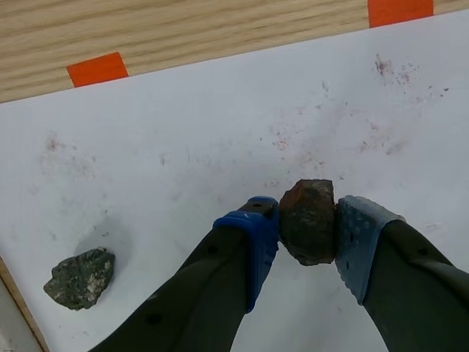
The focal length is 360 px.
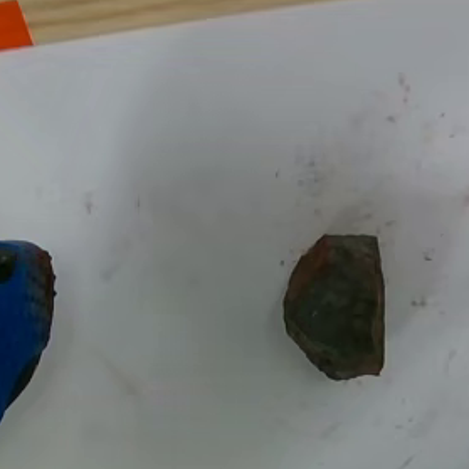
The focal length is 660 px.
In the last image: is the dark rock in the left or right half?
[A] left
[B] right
[B]
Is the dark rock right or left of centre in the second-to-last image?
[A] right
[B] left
[B]
